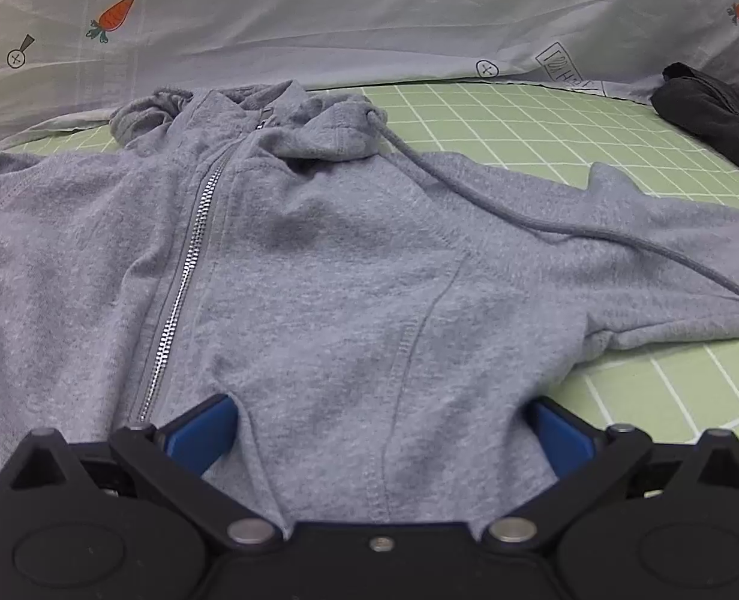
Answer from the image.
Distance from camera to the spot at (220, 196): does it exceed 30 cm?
no
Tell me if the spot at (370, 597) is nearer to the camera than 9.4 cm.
yes
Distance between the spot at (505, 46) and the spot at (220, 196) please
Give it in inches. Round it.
17 in
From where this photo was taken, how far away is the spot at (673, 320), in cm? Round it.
17 cm
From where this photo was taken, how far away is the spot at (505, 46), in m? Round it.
0.47 m
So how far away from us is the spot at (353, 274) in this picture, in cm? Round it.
20 cm
